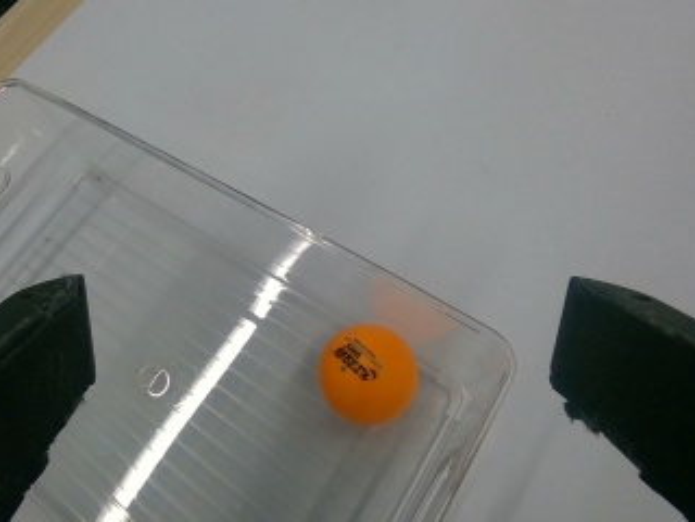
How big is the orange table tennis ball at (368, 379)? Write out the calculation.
Real span ≈ 3.8 cm
Endpoints: (368, 325), (368, 423)
Apparent span = 423 - 325 = 98 px
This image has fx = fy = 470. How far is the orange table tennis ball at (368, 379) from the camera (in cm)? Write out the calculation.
Depth = focal length × real span / apparent span = 470 × 3.8 / 98 = 18.2 cm
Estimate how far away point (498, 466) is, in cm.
20.0
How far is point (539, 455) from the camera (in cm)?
19.9
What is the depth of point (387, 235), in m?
0.252
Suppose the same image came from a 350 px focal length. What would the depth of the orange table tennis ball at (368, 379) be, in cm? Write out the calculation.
Depth = focal length × real span / apparent span = 350 × 3.8 / 98 = 13.6 cm
